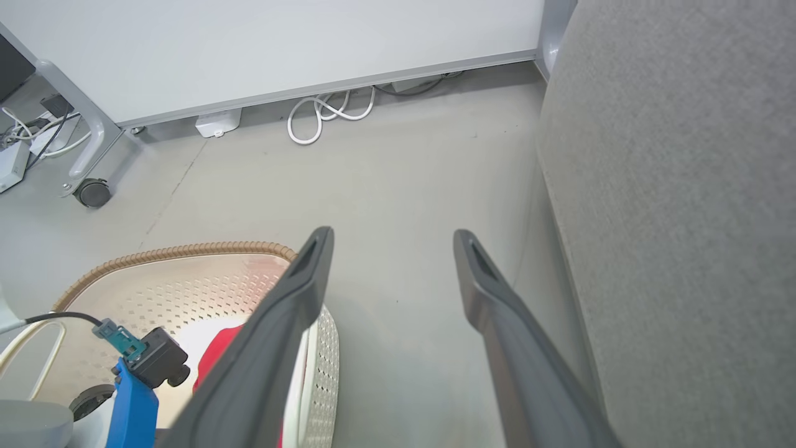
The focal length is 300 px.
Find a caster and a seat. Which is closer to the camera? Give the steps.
Caster: at (92, 191), depth ~ 61.4 cm
Seat: at (684, 218), depth ~ 13.2 cm
Comparison: 13.2 < 61.4
Closer: seat
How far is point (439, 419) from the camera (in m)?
0.323
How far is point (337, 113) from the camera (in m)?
0.654
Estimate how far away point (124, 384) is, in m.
0.203
